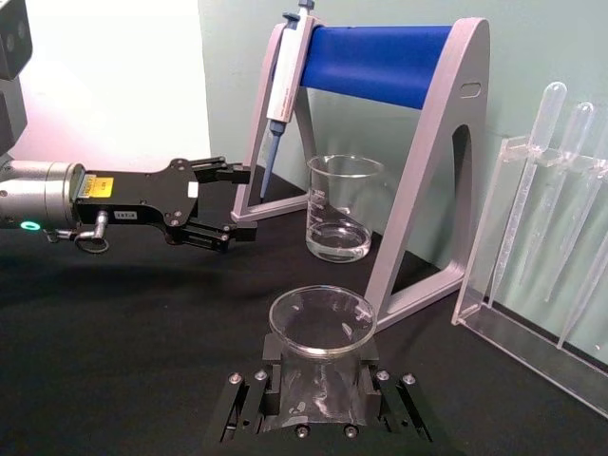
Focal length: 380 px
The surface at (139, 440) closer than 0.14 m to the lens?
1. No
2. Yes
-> 1
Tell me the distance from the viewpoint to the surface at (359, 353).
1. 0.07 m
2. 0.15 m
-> 2
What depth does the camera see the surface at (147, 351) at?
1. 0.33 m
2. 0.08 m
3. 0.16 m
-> 1
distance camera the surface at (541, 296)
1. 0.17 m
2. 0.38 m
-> 2
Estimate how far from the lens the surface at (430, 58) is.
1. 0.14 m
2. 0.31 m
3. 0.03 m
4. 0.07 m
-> 2
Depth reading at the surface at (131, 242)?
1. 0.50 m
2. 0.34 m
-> 1
